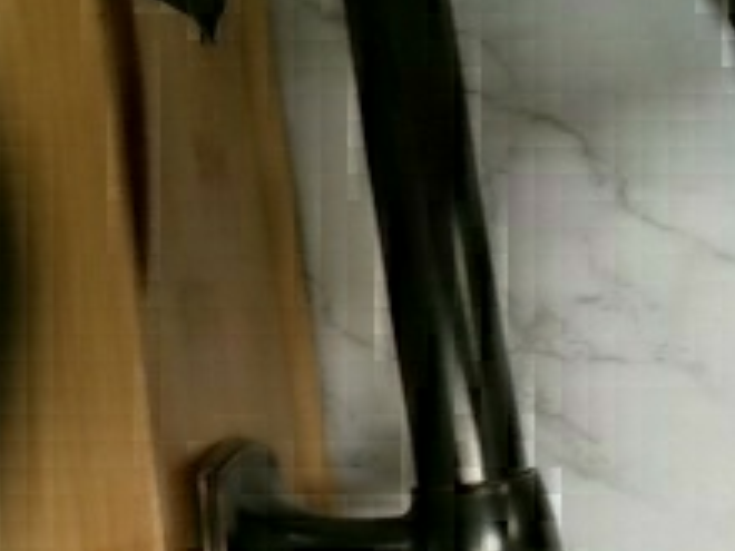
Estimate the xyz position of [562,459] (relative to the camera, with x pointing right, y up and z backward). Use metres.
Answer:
(0.052, -0.049, -0.286)

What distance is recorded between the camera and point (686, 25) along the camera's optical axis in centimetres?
28.3

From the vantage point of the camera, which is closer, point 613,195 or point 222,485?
point 222,485

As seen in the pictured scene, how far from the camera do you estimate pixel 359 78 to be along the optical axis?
209 millimetres

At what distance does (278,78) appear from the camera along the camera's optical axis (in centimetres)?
30.3

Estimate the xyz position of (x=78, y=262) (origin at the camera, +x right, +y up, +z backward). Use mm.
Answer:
(-48, 2, -169)

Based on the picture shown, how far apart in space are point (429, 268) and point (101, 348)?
0.067m

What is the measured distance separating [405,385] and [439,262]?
0.025 m

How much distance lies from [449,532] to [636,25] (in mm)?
157

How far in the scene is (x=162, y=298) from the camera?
19.2cm

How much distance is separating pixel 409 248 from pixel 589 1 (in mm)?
122

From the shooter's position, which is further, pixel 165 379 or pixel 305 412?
pixel 305 412

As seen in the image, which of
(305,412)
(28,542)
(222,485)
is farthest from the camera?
(305,412)

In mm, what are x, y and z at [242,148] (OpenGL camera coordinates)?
(-32, 33, -264)

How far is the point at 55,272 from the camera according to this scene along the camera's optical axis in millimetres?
170

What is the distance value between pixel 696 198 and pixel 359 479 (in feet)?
0.391

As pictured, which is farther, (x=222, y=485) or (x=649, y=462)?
(x=649, y=462)

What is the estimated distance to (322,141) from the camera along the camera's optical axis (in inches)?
11.83

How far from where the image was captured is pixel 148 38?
203 mm

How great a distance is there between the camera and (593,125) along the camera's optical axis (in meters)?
0.287

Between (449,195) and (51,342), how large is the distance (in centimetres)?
8.2

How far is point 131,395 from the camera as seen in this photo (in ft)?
0.550

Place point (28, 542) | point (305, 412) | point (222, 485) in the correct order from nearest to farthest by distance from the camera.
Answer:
point (28, 542), point (222, 485), point (305, 412)
